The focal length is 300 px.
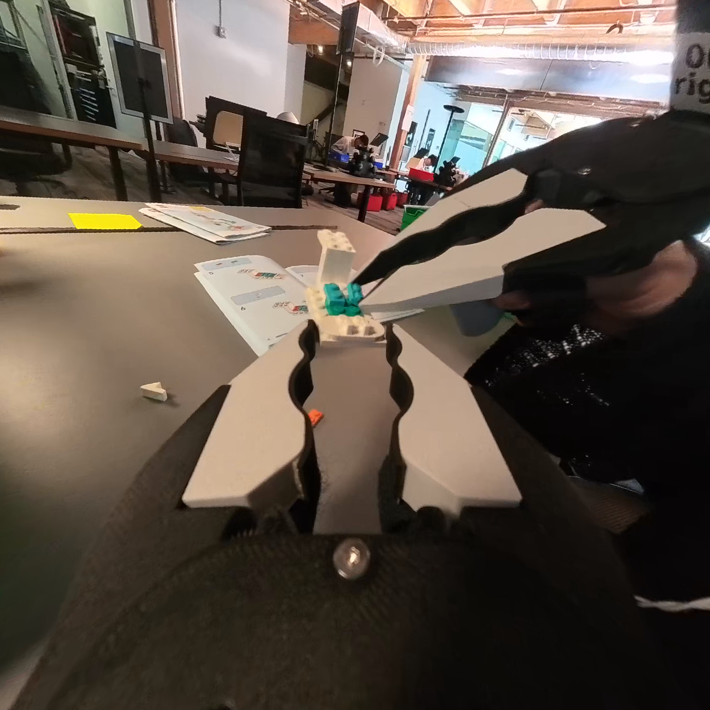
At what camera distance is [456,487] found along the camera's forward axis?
6.5 cm

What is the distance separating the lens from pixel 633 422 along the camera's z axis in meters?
0.184

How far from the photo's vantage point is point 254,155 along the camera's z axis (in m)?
1.875

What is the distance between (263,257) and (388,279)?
0.983ft

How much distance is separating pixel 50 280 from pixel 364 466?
14.03 inches

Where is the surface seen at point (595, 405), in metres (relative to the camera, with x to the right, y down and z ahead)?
(0.154, 0.032, 0.191)

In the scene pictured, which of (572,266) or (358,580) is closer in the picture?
(358,580)

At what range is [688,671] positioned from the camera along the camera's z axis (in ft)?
0.390

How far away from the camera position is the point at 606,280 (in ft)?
0.478

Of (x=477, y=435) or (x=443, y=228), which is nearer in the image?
(x=477, y=435)

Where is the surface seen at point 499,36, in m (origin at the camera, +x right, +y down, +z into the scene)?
(2.290, -5.033, 4.712)

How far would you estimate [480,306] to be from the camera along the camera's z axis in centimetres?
15.2

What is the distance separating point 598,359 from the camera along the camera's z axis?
7.13 inches

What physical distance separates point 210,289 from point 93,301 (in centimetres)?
10.2

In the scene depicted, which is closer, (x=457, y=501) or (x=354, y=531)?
(x=457, y=501)

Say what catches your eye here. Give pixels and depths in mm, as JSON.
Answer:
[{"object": "white lego assembly", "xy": [347, 330], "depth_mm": 132}, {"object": "white brick", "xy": [336, 261], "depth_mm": 159}]

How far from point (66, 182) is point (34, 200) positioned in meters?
4.140

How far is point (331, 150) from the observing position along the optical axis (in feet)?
12.963
